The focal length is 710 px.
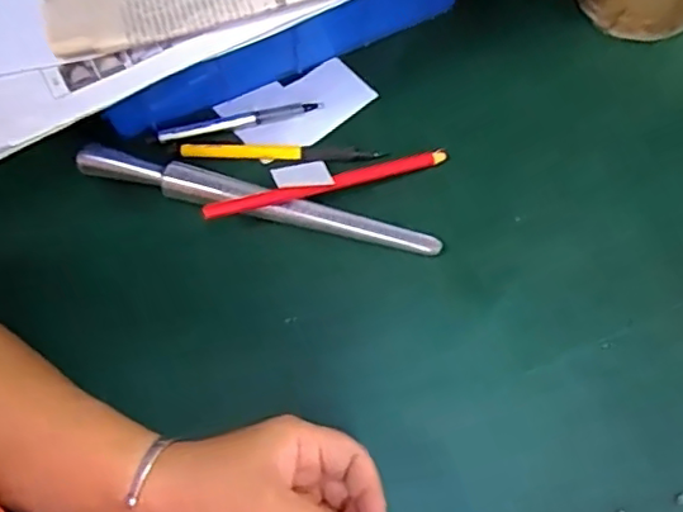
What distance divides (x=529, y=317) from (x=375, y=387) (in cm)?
10.8

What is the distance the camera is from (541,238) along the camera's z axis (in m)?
0.470

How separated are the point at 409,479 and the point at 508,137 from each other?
24.7 cm

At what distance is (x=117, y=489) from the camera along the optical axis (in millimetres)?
343

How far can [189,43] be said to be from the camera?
1.395 ft

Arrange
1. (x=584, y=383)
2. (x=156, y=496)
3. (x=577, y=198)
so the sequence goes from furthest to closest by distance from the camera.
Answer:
(x=577, y=198)
(x=584, y=383)
(x=156, y=496)

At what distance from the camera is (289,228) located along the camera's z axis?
0.471m

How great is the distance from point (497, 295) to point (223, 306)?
0.175 metres

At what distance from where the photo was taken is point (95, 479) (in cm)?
34.6

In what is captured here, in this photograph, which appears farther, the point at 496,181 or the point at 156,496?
the point at 496,181

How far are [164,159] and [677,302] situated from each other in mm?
355

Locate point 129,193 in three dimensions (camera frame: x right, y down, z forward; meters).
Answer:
(-0.144, -0.043, 0.483)

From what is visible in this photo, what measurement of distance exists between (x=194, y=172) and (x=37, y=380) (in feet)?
0.553

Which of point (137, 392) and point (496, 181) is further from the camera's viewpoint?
point (496, 181)

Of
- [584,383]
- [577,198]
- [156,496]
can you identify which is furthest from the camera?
[577,198]

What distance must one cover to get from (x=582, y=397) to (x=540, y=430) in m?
0.034

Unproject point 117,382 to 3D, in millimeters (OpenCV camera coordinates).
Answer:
(-137, 77, 435)

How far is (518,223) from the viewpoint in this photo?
47.3 cm

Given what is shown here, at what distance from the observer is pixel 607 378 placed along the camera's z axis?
43.2 cm

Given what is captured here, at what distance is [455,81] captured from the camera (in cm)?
51.1

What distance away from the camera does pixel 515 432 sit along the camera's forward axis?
0.414 m

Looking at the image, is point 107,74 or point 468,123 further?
point 468,123

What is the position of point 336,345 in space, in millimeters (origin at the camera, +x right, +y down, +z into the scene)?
(-3, 55, 434)
